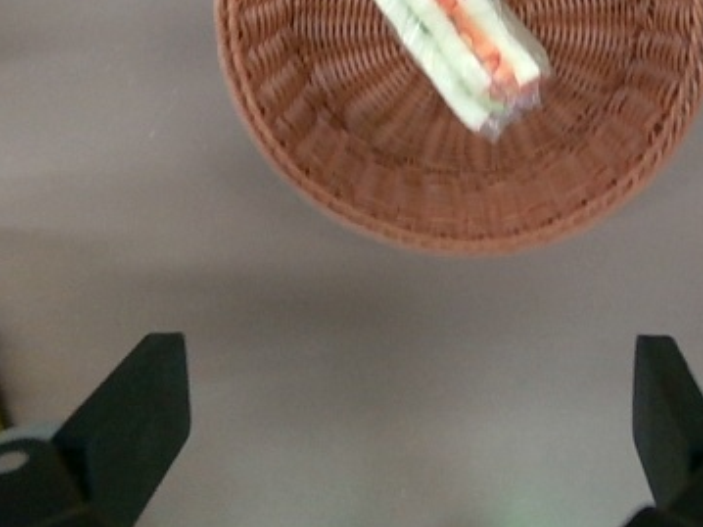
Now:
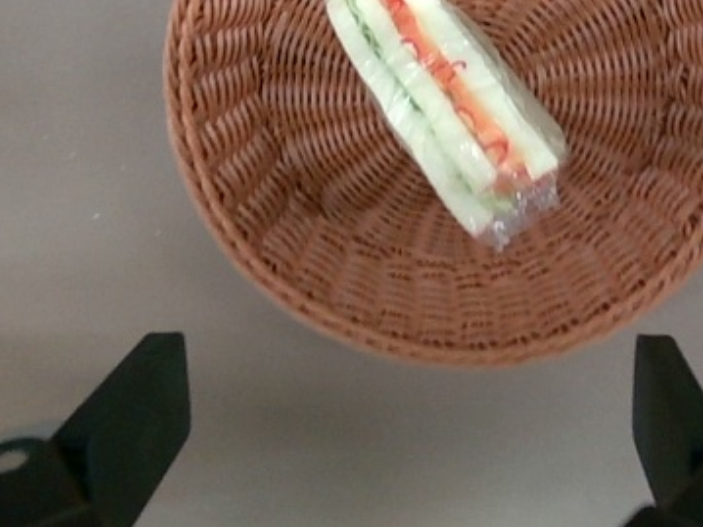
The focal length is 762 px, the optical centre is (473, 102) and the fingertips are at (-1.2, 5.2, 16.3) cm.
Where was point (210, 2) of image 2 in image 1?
out of view
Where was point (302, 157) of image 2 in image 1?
[328, 80]
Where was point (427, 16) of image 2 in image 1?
out of view
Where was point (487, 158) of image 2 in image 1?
[484, 68]
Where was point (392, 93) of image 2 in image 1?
[405, 19]
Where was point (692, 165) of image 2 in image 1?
[656, 83]
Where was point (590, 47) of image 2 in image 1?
out of view
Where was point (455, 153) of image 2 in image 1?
[457, 65]
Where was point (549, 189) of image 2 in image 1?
[532, 93]
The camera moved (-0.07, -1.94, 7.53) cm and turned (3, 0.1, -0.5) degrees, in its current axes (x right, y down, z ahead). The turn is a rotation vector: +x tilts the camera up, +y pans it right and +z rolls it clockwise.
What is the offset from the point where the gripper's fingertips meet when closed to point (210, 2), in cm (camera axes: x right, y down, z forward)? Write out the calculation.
Same point in image 1: out of view, so can't triangulate
Depth ≈ 35.8 cm
Right of the camera = (x - centre x) · depth / focal length = (210 - 473) · 35.8 / 762 = -12.4 cm
Down from the camera = (y - centre y) · depth / focal length = (2 - 102) · 35.8 / 762 = -4.7 cm
Offset = (right, down, depth) - fingertips = (-12.4, -4.7, 35.8) - (-1.2, 5.2, 16.3) = (-11.2, -9.9, 19.5) cm
Is that point where the fingertips would close? no
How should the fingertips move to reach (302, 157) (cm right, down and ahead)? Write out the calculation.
Same point in image 1: (328, 80)
Lens distortion: small
With the camera's turn undone = (328, 80) rotated by (-3, -0.1, 0.5) degrees = (327, 119)
Shift in y = 119 - 157 = -38 px
Pixels from centre = 119 - 102 = 17 px
Depth = (focal length · move down - pixels from centre · move ahead) / shift = (762 · (-1.94) - 17 · 7.53) / (-38) = (-1478.28 - 128.01) / (-38) = -1606.29 / (-38) = 42.3 cm
Right of the camera = (x - centre x) · depth / focal length = (302 - 473) · 42.3 / 762 = -9.5 cm
Down from the camera = (y - centre y) · depth / focal length = (157 - 102) · 42.3 / 762 = 3.1 cm
Offset = (right, down, depth) - fingertips = (-9.5, 3.1, 42.3) - (-1.2, 5.2, 16.3) = (-8.3, -2.1, 26.0) cm
Is that point where the fingertips would close? no
